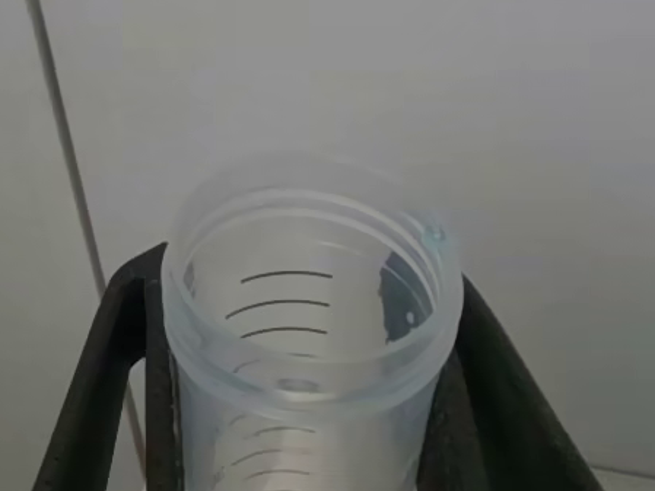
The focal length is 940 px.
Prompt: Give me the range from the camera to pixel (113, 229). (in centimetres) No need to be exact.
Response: Close to 38 centimetres.

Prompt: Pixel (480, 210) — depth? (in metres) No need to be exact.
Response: That's 0.33 metres.

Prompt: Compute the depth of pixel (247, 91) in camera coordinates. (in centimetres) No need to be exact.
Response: It's about 32 centimetres away.

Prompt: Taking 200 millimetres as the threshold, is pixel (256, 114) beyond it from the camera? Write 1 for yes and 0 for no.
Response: 1

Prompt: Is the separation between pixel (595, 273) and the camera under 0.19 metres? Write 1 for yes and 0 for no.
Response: 0

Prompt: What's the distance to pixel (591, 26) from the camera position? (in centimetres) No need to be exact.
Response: Somewhere near 28 centimetres.

